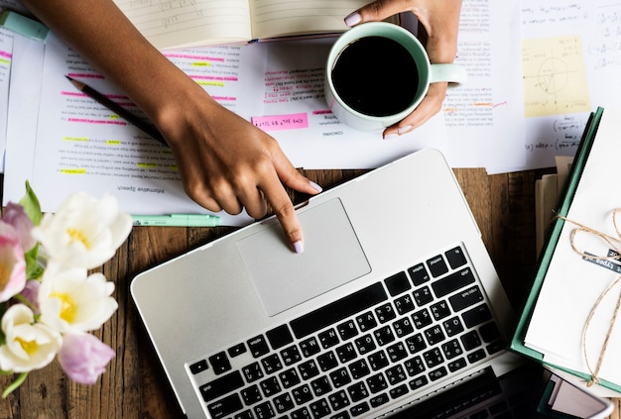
- estimated depth of the coffee cup near [381, 75] (centimeters): 75.9
- nearest pick (point [257, 30], the white tulip near [83, 231]): white tulip near [83, 231]
- point-to-point distance the white tulip near [83, 231]–the laptop trackpad near [308, 265] (centimeters): 28.5
- distance from camera to the laptop trackpad near [308, 265] (centimeters): 77.3
- distance between the spacebar key near [338, 310] and the coffee cup near [381, 75] (centimeters): 22.0
- range to the spacebar key near [338, 310] (centimeters): 76.8
